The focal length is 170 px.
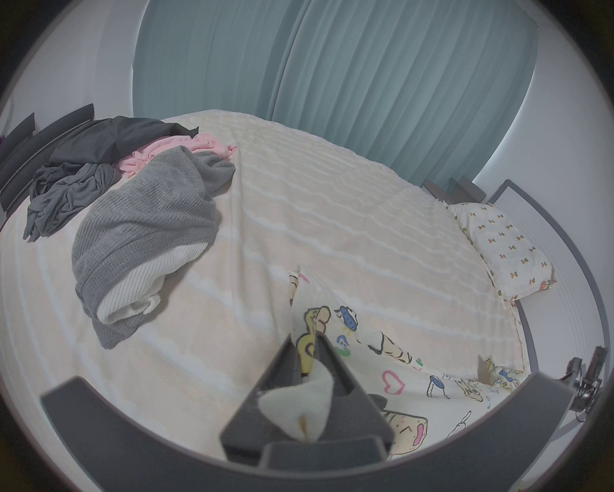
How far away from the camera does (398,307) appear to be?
0.739ft

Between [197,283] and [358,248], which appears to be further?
[358,248]

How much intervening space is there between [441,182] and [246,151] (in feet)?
5.036

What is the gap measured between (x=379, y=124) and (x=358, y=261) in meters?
1.170

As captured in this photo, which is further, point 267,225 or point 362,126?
point 362,126

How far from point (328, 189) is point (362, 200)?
0.339ft

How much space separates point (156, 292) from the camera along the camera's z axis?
12.8 cm

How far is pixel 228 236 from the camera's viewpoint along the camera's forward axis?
210mm

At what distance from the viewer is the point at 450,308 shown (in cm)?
25.9

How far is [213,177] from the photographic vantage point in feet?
0.776

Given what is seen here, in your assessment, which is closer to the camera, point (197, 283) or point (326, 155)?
point (197, 283)

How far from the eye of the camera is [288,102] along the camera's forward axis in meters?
0.921

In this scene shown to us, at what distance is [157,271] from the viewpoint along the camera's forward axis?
12.3 centimetres

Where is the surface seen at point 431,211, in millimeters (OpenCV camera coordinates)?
(560, -155, 625)

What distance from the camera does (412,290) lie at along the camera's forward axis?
25.9cm

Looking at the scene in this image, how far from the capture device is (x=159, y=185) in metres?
0.141

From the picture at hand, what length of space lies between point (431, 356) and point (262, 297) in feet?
0.846

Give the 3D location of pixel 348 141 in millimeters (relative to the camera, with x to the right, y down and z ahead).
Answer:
(309, -759, 1061)

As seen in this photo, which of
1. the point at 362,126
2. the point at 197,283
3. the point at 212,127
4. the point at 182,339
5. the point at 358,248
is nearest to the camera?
the point at 182,339

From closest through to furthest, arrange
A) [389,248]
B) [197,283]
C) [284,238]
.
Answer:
1. [197,283]
2. [284,238]
3. [389,248]

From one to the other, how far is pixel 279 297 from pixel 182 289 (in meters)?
0.107

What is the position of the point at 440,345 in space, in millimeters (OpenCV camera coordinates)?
(217, 160, 196)

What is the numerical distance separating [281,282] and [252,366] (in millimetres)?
100
